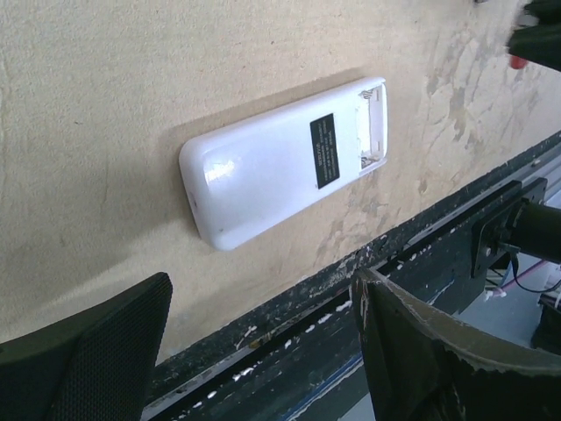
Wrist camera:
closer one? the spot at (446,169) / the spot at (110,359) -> Of the spot at (446,169) and the spot at (110,359), the camera is closer to the spot at (110,359).
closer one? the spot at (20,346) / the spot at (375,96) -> Of the spot at (20,346) and the spot at (375,96), the camera is closer to the spot at (20,346).
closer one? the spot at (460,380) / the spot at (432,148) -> Of the spot at (460,380) and the spot at (432,148), the camera is closer to the spot at (460,380).
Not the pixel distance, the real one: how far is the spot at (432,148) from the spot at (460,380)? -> The actual distance between the spot at (432,148) and the spot at (460,380) is close to 269 millimetres.
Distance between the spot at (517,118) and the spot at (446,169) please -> The real-world distance between the spot at (517,118) and the spot at (446,169) is approximately 150 millimetres.
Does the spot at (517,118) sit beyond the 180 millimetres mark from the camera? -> yes
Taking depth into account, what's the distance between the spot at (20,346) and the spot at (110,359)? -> The 3D distance between the spot at (20,346) and the spot at (110,359) comes to 22 millimetres.
